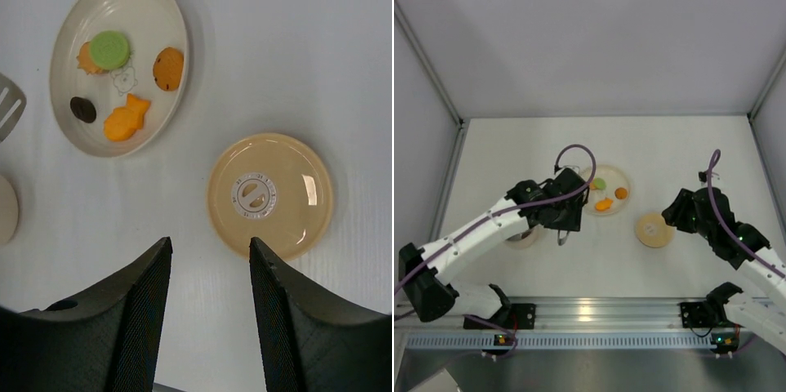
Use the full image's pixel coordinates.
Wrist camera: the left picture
Q: Determine the axial distance between the fingertips and the green disc at pixel column 110, row 50. I need it in cm. Reply in plain English.
A: 27.1 centimetres from the fingertips.
Q: Between the speckled brown round at pixel column 168, row 68 and the cream plate at pixel column 148, row 29, which sits closer to the tool tip? Reply in plain English.
A: That would be the speckled brown round.
Q: Must the end effector translate rightward to align with the food at pixel column 126, row 118?
A: No.
Q: What is the current distance between the fingertips and the lid at pixel column 269, row 195 (cm)? Reply in plain English.
A: approx 14.7 centimetres
Q: Is the green disc at pixel column 110, row 50 leftward or rightward of the gripper? Reply in plain English.
A: Left, as far as I can tell.
Q: How far does the arm still need to advance before the fingertips are even with the food at pixel column 126, row 118 (cm)? Reply in plain English.
A: The food at pixel column 126, row 118: 20.9 centimetres.
